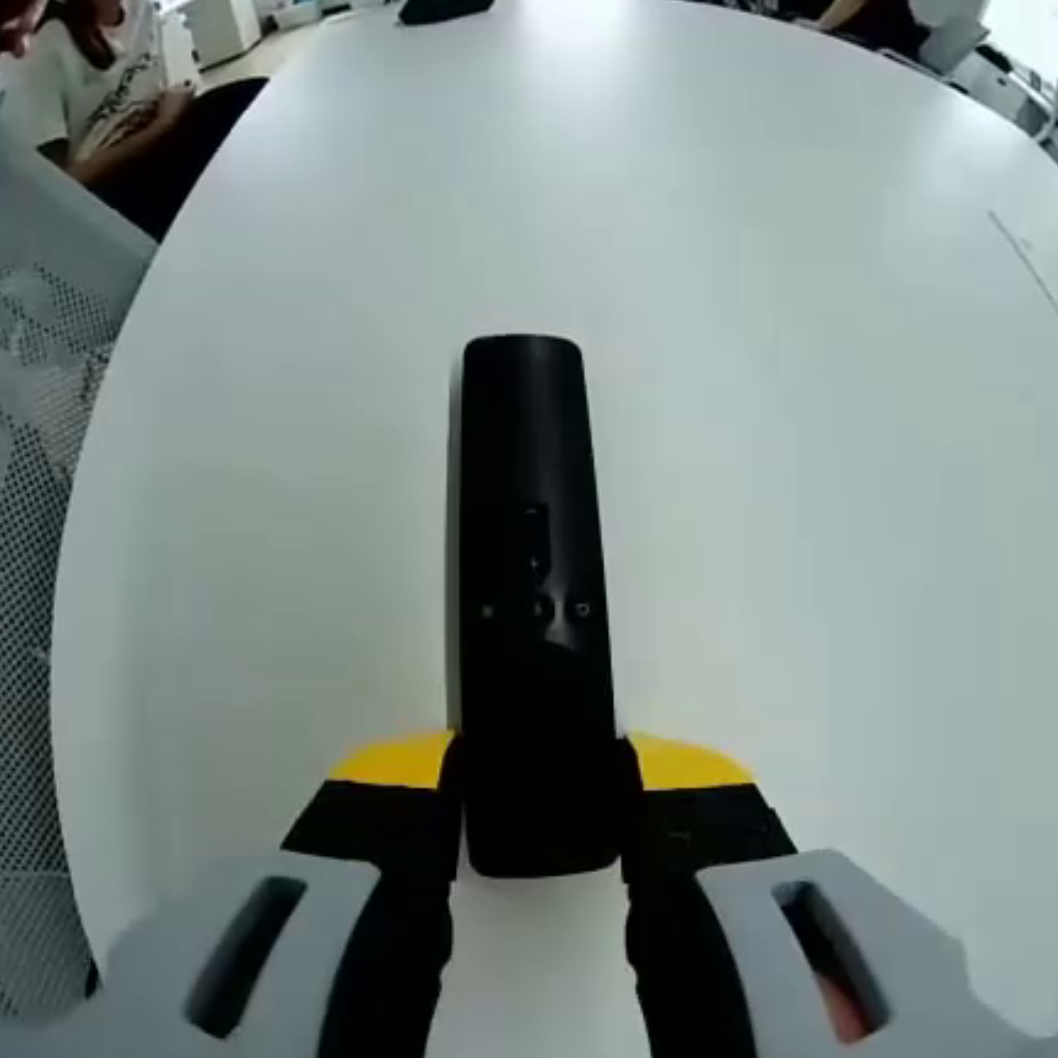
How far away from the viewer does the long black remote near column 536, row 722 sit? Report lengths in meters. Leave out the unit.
0.111
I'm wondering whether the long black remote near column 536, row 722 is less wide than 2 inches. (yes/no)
Yes.
